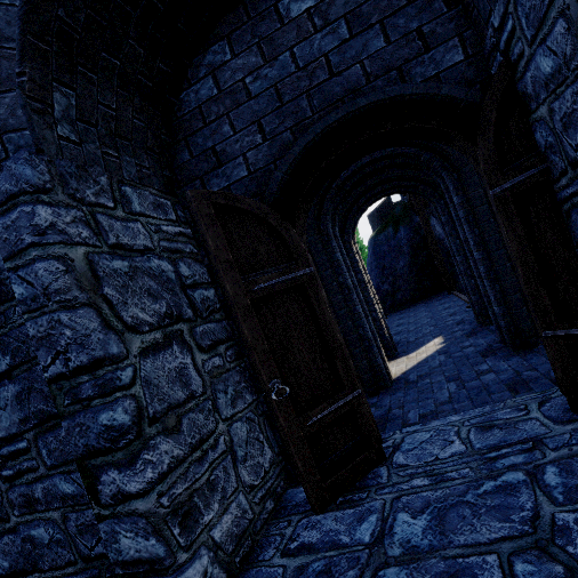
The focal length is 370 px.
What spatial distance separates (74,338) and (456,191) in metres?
4.59

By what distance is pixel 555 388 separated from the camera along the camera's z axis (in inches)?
122

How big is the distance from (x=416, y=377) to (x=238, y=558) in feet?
11.7

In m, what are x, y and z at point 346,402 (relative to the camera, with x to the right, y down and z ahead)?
(0.50, 0.97, 3.01)

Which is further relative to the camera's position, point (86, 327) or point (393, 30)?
point (393, 30)

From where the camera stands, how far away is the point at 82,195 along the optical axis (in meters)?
2.55

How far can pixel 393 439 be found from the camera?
11.3ft

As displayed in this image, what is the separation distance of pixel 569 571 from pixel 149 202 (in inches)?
139

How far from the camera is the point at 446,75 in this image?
9.27ft

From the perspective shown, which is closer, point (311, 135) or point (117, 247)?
point (117, 247)

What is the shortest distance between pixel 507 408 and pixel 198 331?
2.84 meters

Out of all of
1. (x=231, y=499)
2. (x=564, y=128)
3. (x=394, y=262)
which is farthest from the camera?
(x=394, y=262)

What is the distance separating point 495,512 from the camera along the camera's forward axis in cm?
195

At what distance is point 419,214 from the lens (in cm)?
1421

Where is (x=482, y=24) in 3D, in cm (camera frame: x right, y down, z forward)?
(135, -181, 258)

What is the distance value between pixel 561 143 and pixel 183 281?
280 centimetres

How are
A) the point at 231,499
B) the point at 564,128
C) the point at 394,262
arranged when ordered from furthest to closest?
the point at 394,262, the point at 231,499, the point at 564,128

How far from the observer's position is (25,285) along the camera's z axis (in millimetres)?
2218

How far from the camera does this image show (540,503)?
1874 mm

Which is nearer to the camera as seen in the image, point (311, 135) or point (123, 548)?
point (123, 548)

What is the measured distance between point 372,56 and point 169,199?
6.81 ft

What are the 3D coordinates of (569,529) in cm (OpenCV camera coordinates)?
(142, 121, 163)

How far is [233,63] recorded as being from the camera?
3374 mm
